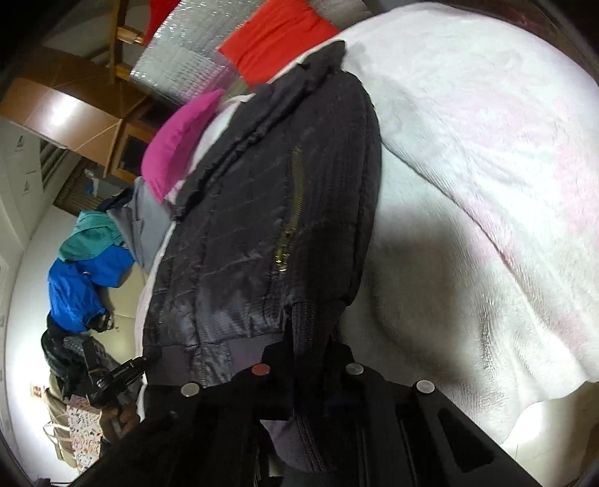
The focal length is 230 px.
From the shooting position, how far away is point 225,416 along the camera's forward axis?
0.057m

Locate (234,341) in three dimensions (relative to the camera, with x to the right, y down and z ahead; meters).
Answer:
(-0.056, 0.065, 0.177)

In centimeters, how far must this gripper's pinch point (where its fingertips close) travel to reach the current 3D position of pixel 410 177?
11.9

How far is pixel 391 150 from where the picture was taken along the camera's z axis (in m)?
0.153

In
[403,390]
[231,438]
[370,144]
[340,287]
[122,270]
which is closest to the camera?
[231,438]

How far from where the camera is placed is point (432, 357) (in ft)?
0.308

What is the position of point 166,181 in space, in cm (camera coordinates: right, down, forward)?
(-42.0, -25.1, 58.9)

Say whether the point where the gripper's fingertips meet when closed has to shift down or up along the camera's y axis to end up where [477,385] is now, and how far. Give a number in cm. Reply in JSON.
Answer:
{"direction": "down", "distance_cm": 2.1}

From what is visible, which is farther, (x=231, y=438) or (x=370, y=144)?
(x=370, y=144)

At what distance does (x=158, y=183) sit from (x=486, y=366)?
31.10 inches

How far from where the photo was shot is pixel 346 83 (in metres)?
0.198

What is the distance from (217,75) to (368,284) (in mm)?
1153

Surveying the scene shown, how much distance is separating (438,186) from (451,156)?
1.04 inches

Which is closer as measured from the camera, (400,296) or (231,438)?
(231,438)

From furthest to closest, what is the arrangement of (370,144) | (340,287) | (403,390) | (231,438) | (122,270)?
(122,270), (370,144), (340,287), (403,390), (231,438)

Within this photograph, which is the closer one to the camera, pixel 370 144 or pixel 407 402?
pixel 407 402

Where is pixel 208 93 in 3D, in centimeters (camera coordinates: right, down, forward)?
(-28.6, -51.8, 51.7)

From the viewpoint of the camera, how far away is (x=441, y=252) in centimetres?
10.9

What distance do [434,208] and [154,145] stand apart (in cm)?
81.5

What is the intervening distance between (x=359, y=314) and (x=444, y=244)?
0.064m

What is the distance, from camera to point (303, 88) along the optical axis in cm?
24.2

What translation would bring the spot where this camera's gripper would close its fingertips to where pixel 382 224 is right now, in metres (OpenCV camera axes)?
(0.051, -0.061, 0.011)

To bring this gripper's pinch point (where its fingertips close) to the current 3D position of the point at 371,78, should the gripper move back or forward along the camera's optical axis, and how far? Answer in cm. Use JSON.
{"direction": "forward", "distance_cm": 7.7}

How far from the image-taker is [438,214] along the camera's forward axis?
116 millimetres

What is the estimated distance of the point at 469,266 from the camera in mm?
95

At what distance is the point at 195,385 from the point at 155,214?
873 mm

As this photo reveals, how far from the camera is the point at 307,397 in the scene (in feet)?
0.276
